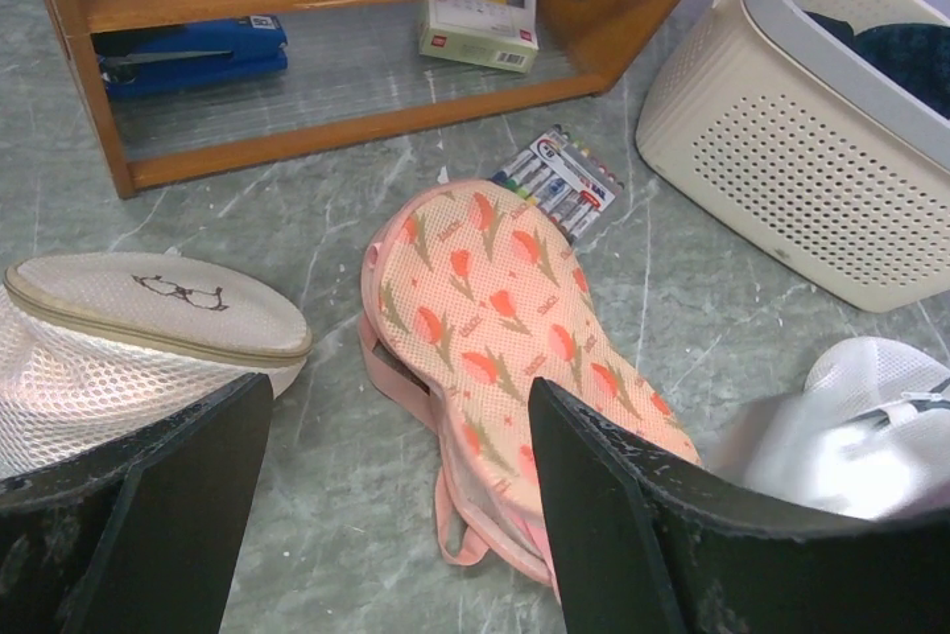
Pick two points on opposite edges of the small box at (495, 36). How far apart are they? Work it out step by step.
Real size ≈ 11.3 cm
Opposite edges: (420, 36), (536, 36)
Size in the image = 536 - 420 = 116 px
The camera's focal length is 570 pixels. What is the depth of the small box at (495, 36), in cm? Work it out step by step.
Depth = focal length × real size / size in the image = 570 × 11.3 / 116 = 55.5 cm
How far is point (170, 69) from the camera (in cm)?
44.6
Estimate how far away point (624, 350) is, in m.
0.496
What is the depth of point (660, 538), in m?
0.070
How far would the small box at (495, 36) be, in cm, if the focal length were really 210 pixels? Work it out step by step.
Depth = focal length × real size / size in the image = 210 × 11.3 / 116 = 20.5 cm
